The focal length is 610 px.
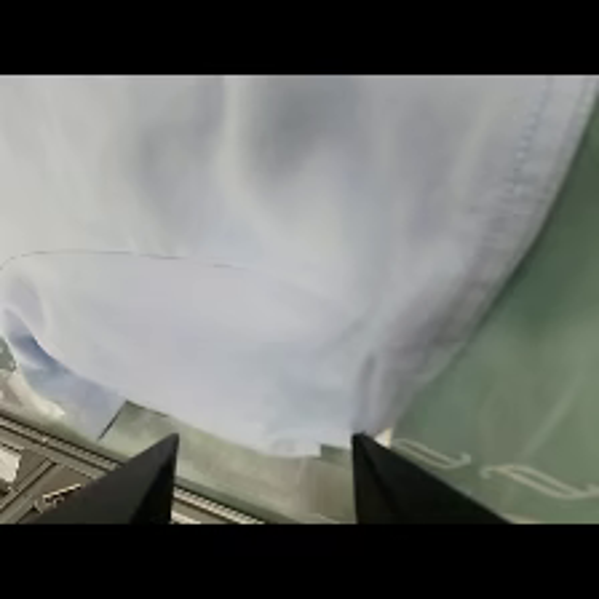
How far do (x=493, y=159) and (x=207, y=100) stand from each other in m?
0.067

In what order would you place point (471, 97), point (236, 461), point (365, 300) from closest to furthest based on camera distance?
point (471, 97) < point (365, 300) < point (236, 461)

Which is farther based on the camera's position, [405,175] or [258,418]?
[258,418]

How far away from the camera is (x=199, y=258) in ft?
0.578

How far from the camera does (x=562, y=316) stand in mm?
129

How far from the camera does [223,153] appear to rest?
14.9 centimetres

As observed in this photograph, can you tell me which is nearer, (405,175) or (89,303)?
(405,175)

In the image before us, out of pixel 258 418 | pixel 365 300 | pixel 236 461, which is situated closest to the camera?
pixel 365 300

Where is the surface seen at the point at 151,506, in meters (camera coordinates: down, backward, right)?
(0.045, -0.160, -0.028)

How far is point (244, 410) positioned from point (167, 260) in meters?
0.058

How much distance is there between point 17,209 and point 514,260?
6.61 inches

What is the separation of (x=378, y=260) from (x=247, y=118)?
0.044 meters

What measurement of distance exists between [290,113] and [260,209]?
2.7 centimetres

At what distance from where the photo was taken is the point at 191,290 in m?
0.186

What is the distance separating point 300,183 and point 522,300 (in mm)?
55

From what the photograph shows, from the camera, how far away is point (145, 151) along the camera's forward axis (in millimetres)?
164

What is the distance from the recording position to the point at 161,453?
6.90 inches

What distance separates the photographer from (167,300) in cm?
19.5

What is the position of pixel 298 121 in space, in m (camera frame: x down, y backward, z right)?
(-0.045, -0.131, 0.008)

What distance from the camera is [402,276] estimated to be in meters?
0.139

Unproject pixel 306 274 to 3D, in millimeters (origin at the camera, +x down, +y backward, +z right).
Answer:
(-15, -155, 12)

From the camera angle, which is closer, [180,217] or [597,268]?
[597,268]

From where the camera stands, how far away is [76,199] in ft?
0.635
